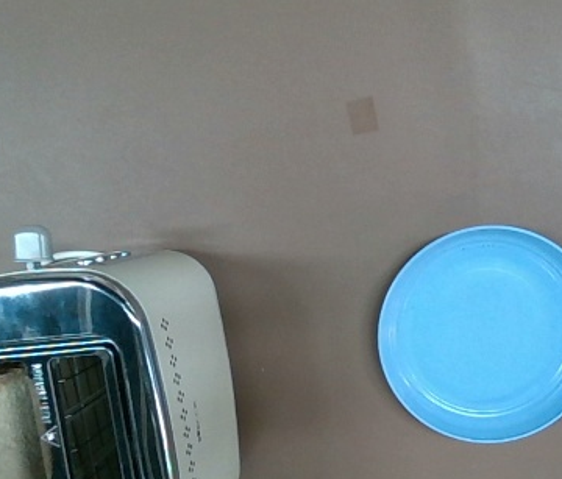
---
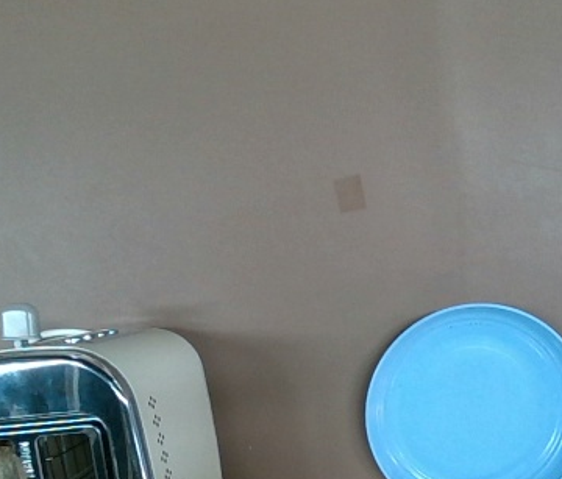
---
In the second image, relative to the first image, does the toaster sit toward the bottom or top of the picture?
Bottom.
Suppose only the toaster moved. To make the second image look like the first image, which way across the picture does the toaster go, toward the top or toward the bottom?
Toward the top.
